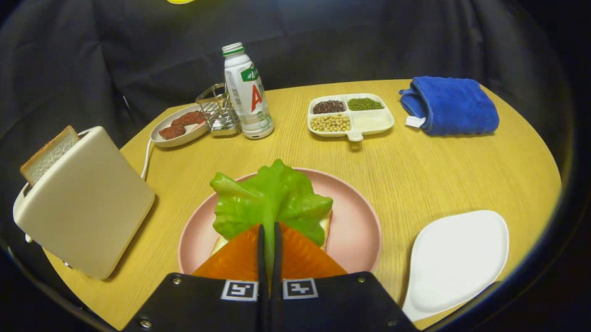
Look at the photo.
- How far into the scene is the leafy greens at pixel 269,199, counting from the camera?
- 16.0 cm
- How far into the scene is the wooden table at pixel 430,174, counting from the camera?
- 22.1 cm
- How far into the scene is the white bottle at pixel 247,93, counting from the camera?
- 34.8 cm
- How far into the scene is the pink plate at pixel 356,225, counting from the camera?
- 18.5 cm
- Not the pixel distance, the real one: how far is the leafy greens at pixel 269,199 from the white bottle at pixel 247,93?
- 24.5 cm
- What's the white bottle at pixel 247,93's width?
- 6.1 cm
